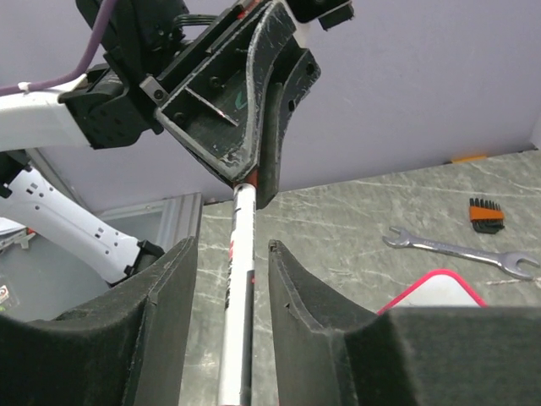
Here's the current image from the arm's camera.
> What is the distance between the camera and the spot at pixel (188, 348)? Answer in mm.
The distance from the camera to the spot at pixel (188, 348) is 592 millimetres.
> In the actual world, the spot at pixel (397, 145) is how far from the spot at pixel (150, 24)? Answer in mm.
The Euclidean distance from the spot at pixel (397, 145) to the spot at pixel (150, 24) measures 634 millimetres.
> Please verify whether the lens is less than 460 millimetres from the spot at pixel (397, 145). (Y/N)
N.
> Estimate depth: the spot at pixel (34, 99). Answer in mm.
The distance between the camera and the spot at pixel (34, 99) comes out to 327 millimetres.
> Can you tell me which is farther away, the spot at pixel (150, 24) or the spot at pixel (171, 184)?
From the camera's viewpoint, the farther of the spot at pixel (150, 24) and the spot at pixel (171, 184) is the spot at pixel (171, 184).
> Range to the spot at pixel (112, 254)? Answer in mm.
The spot at pixel (112, 254) has a depth from the camera of 512 millimetres.
